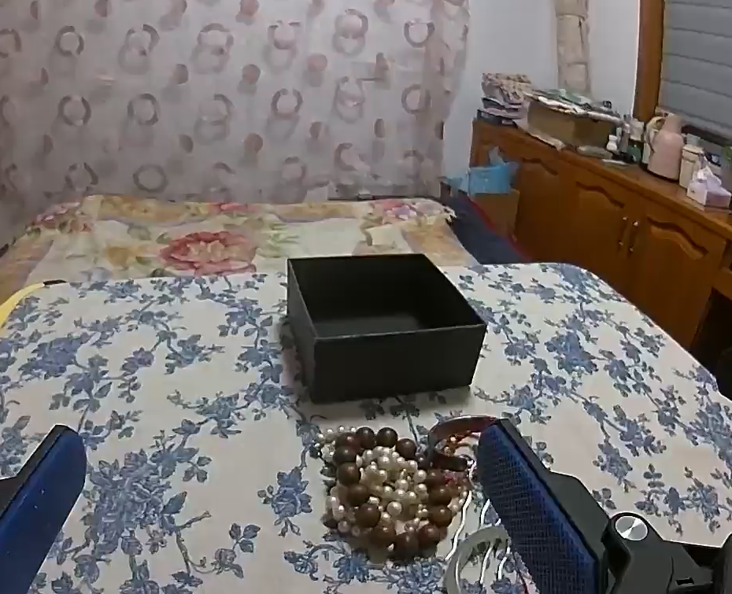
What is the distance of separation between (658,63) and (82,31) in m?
2.521

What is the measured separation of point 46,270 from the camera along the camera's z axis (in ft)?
3.078

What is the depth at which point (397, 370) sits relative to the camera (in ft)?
1.127

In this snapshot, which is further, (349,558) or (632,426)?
(632,426)

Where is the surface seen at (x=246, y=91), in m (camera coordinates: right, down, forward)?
(-0.509, -0.925, 1.987)

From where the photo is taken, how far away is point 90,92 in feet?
5.706

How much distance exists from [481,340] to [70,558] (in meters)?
0.305

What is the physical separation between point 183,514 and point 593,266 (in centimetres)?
176.4

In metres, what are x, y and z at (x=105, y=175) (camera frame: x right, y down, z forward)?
(-1.173, -0.567, 1.936)

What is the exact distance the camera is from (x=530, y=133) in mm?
1981

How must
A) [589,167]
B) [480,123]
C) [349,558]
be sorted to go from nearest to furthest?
1. [349,558]
2. [589,167]
3. [480,123]

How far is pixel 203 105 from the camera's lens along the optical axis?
76.78 inches

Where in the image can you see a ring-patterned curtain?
[219,46]

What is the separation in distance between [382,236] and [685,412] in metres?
1.099

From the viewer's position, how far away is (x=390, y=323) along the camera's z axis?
1.475 feet

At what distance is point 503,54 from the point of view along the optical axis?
225.0 cm

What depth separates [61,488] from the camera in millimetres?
81

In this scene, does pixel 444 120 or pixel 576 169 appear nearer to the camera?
pixel 576 169
